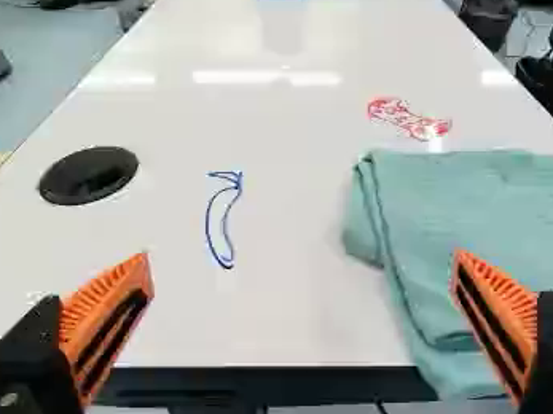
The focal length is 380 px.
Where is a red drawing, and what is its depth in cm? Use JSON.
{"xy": [386, 109], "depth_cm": 46.0}
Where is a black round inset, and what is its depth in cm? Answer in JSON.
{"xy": [88, 175], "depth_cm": 36.5}
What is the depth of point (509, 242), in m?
0.28
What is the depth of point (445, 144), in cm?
40.3
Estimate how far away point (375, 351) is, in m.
0.24
